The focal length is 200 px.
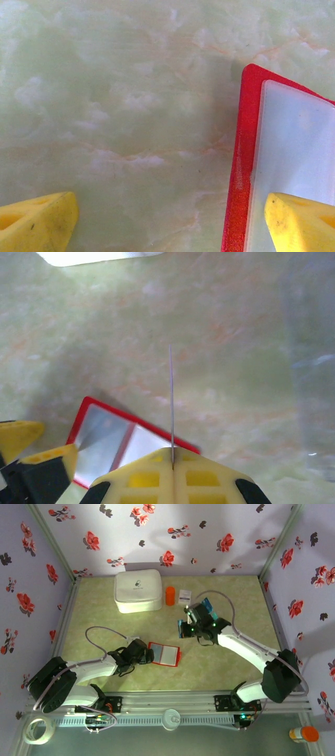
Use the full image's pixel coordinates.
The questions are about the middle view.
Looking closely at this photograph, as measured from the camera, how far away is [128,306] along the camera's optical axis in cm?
28.2

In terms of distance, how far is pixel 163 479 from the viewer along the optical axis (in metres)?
0.065

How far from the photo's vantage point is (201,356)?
237 millimetres

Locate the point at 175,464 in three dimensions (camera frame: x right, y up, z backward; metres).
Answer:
(0.002, -0.031, -0.074)

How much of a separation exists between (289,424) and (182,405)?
110mm

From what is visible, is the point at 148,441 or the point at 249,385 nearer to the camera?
the point at 249,385

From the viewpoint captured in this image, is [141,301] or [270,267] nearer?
[270,267]

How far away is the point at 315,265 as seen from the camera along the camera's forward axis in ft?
0.689

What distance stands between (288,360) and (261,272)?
105 mm

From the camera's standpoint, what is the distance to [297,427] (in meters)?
0.195

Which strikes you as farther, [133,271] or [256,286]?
[133,271]

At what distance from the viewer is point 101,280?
0.305 m

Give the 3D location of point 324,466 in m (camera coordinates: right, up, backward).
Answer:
(0.142, -0.081, -0.184)

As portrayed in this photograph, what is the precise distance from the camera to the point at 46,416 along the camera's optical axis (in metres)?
0.303

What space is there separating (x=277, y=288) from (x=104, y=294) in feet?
0.756

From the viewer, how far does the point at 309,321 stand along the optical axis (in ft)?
0.671

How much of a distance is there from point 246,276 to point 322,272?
0.073 m

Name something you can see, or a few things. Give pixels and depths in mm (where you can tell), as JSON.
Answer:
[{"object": "credit card", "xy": [171, 405]}, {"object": "card holder", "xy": [104, 436], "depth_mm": 257}]
